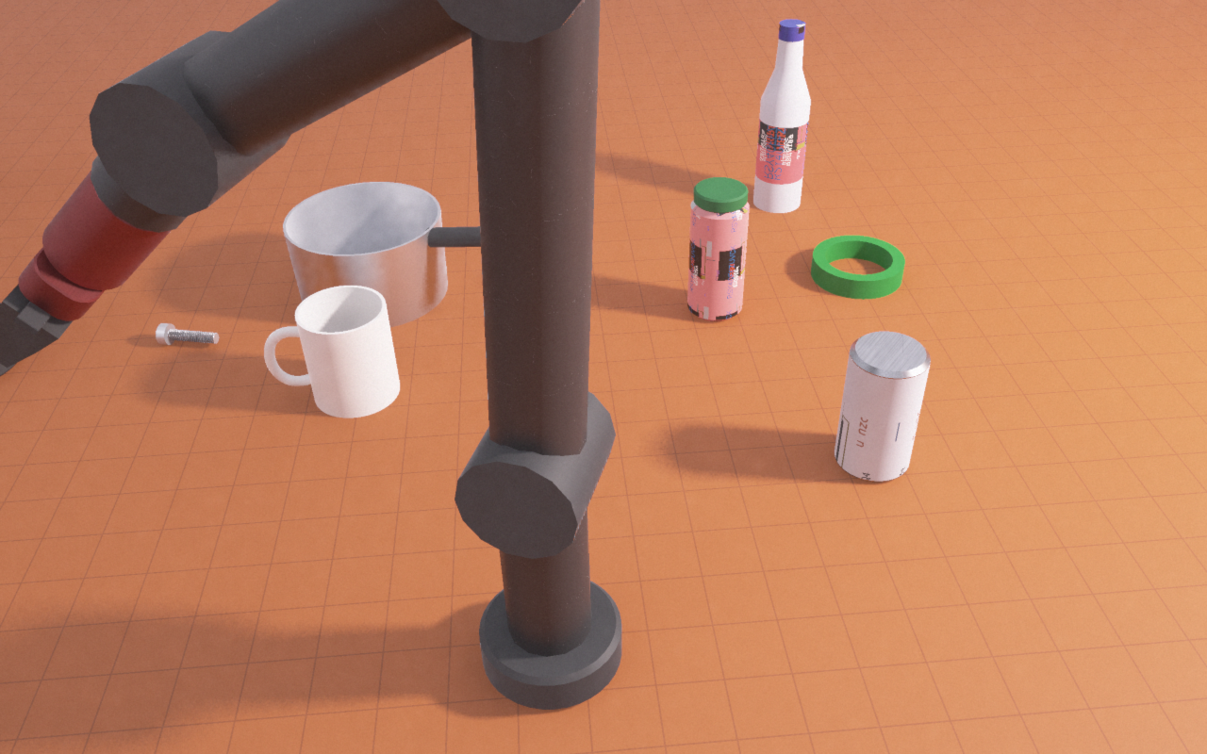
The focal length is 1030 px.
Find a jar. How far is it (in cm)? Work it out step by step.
Position in the image: (718, 248)
Edge pixels: (716, 321), (721, 178)
Apparent size = √((721 - 716)² + (321 - 178)²) = 143 px
Real size ≈ 15.2 cm
Distance from the camera = focal length × real size / apparent size = 1030 × 15.2 / 143 = 109.5 cm
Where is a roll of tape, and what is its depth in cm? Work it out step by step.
Position in the image: (852, 281)
Edge pixels: (812, 262), (902, 272)
Apparent size = √((902 - 812)² + (272 - 262)²) = 91 px
Real size ≈ 9.9 cm
Distance from the camera = focal length × real size / apparent size = 1030 × 9.9 / 91 = 112.1 cm
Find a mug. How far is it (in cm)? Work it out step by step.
Position in the image: (342, 358)
Edge pixels: (318, 292), (340, 417)
Apparent size = √((340 - 318)² + (417 - 292)²) = 127 px
Real size ≈ 12.3 cm
Distance from the camera = focal length × real size / apparent size = 1030 × 12.3 / 127 = 99.8 cm
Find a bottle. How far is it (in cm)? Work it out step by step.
Position in the image: (783, 125)
Edge pixels: (774, 212), (793, 19)
Apparent size = √((793 - 774)² + (212 - 19)²) = 194 px
Real size ≈ 23.6 cm
Distance from the camera = focal length × real size / apparent size = 1030 × 23.6 / 194 = 125.3 cm
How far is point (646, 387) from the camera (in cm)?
103.1
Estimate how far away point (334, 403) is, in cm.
99.4
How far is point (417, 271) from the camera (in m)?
1.109
